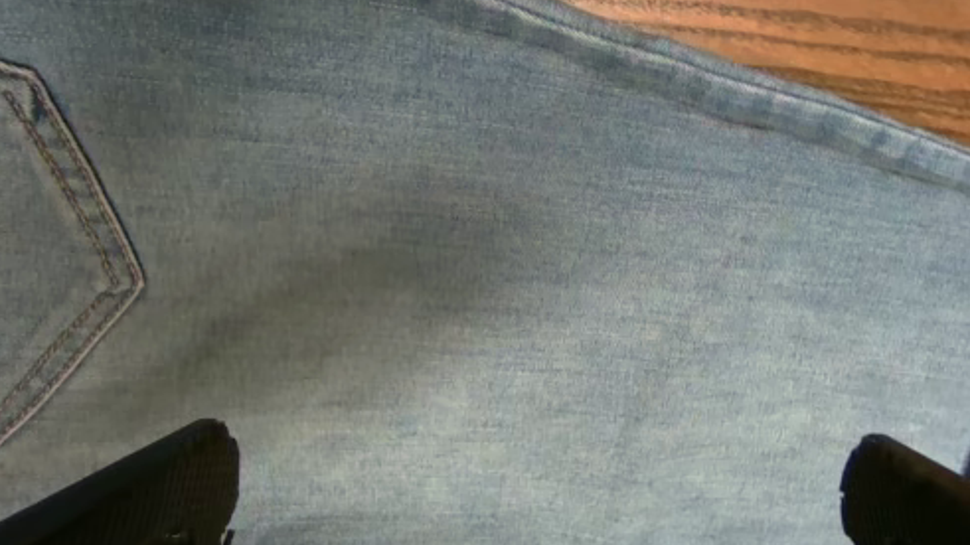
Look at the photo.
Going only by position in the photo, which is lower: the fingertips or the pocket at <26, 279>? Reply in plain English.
The fingertips are lower in the photo.
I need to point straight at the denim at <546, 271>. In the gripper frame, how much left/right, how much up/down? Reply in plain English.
It's 1 millimetre to the right and 34 millimetres down in the gripper's frame.
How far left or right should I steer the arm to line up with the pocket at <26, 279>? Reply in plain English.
Something like 147 millimetres to the left.
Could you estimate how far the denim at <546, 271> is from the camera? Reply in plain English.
About 214 millimetres from the camera.
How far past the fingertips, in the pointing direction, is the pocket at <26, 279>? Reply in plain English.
85 millimetres more.
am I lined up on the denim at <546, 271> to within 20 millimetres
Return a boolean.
false
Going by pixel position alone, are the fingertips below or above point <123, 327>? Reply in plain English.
In the 2D image, the fingertips are below point <123, 327>.
